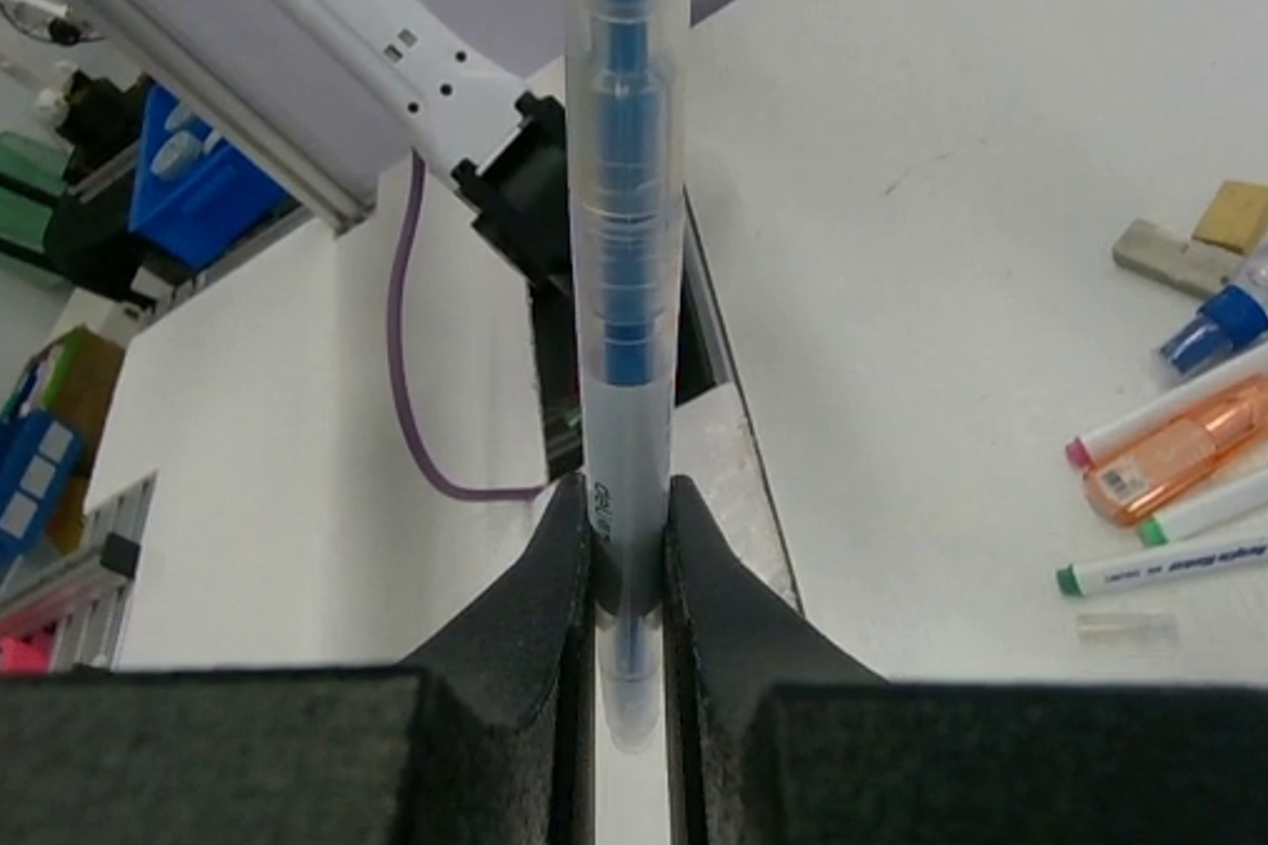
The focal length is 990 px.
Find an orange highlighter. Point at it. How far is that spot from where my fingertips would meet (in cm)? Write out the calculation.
Where the fingertips would meet: pixel (635, 469), depth ~ 14.9 cm
Orange highlighter: pixel (1171, 458), depth ~ 37.9 cm
Ahead = object depth - fingertip depth = 37.9 - 14.9 = 23.0 cm
Right of the fingertips ~ 20.6 cm
Down from the fingertips ~ 2.4 cm
Total distance = sqrt(ahead**2 + right**2 + down**2) = sqrt(23.0**2 + 20.6**2 + 2.4**2) = 31.0 cm
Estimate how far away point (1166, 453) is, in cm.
38.1
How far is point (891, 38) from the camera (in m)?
0.619
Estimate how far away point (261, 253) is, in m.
0.926
